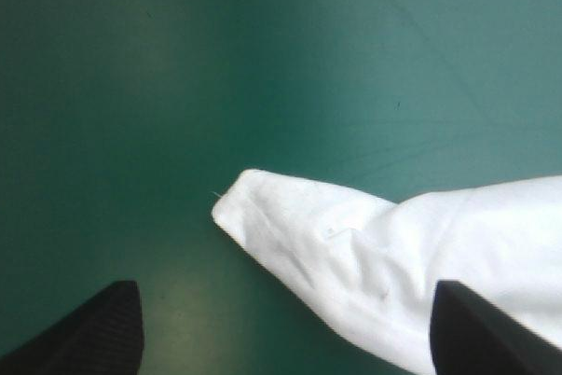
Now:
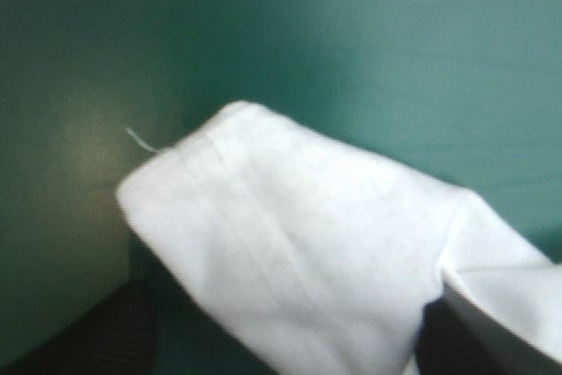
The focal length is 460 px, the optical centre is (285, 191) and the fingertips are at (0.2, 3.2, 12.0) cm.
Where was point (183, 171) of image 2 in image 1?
[229, 200]
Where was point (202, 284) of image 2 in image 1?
[244, 241]
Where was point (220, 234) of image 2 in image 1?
[246, 221]
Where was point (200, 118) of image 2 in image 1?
[232, 180]
